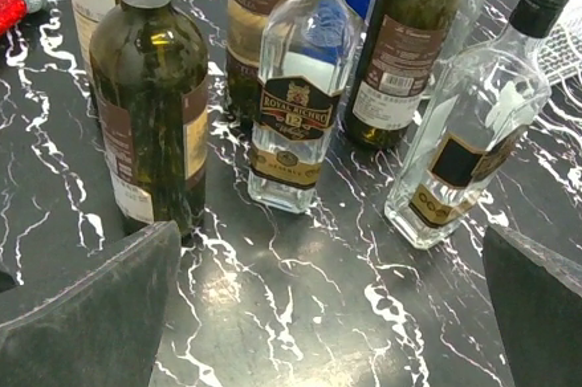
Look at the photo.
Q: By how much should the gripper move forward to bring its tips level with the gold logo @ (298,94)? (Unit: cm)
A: 21.1
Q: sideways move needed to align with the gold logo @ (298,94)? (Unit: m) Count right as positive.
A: -0.028
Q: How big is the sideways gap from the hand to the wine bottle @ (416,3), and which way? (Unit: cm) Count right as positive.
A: 6.8
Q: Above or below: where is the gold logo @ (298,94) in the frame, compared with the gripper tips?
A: above
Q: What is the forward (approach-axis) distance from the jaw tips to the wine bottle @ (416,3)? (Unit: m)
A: 0.312
